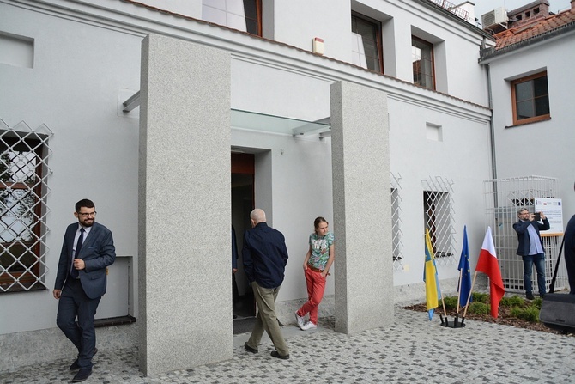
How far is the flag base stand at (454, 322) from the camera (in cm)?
668.8
